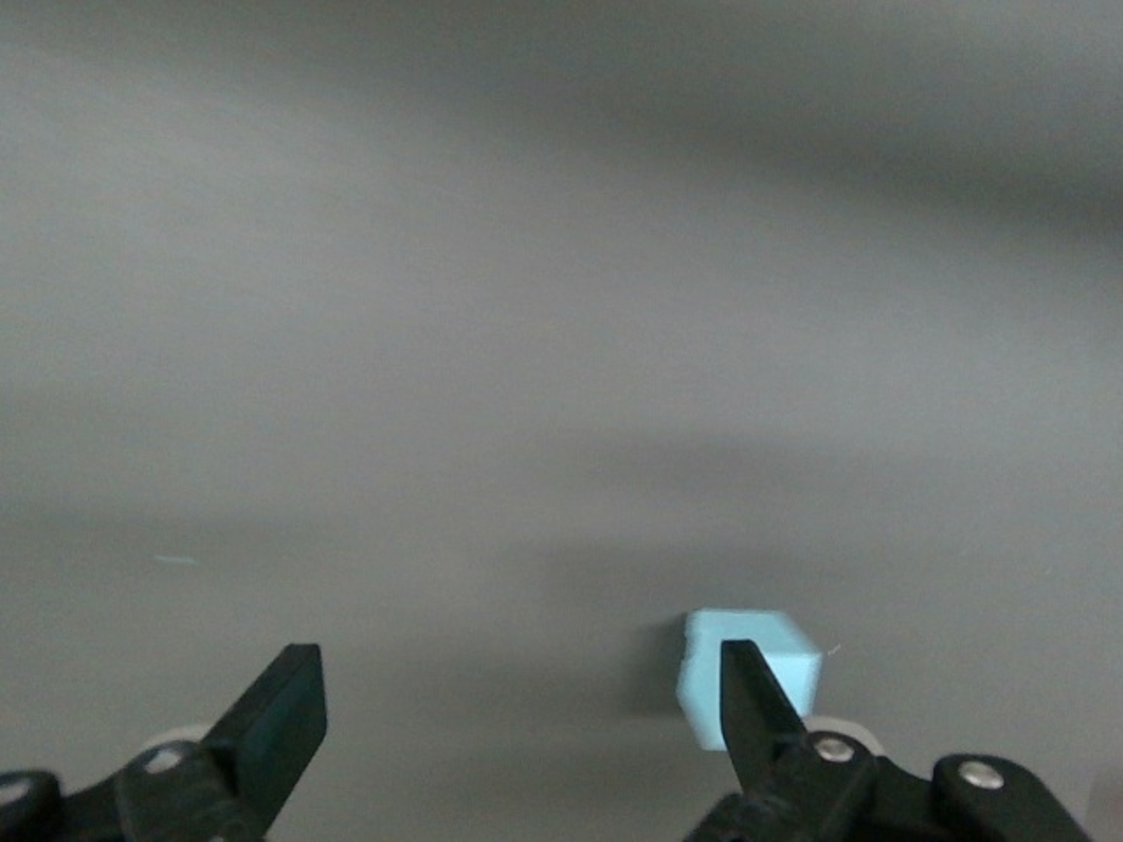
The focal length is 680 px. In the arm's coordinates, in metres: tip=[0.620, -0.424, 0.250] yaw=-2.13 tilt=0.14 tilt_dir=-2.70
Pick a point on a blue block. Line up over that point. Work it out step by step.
Blue block: at (793, 656)
Going straight down, the gripper lands at: (500, 464)
Error right in the image ≈ 0.166 m
Error up in the image ≈ -0.111 m
Image right, in the arm's axes = (cos(yaw), sin(yaw)) = (cos(-2.13), sin(-2.13)) = (-0.531, -0.848)
Image up, in the arm's axes = (-sin(yaw), cos(yaw)) = (0.848, -0.531)
Move = error right * image right + error up * image up = 0.166 * (-0.531, -0.848) + (-0.111) * (0.848, -0.531) = (-0.182, -0.082) m
New position = tip + move = (0.620, -0.424) + (-0.182, -0.082) = (0.438, -0.506) m
Length of the move = sqrt((-0.182)^2 + (-0.082)^2) = 0.200 m
Lined up to begin with (within 0.02 m)? 0.200 >= 0.02, so no
